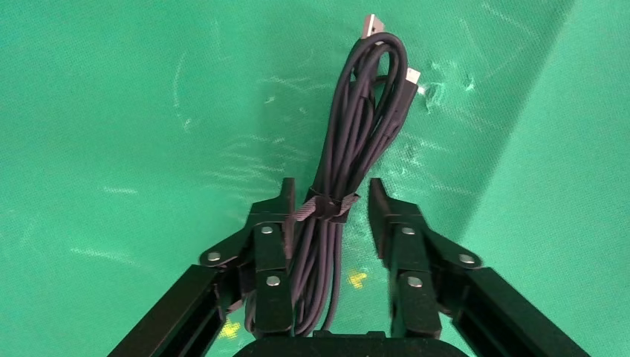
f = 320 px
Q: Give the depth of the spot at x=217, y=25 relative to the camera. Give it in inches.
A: Looks like 6.5 in.
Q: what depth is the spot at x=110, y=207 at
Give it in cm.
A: Roughly 18.3 cm from the viewpoint.
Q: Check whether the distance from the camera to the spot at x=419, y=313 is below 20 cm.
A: yes
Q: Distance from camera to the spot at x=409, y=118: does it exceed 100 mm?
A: yes
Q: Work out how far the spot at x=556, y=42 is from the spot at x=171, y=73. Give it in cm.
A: 20.0 cm
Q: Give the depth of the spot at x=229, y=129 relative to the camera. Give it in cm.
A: Close to 17.4 cm.
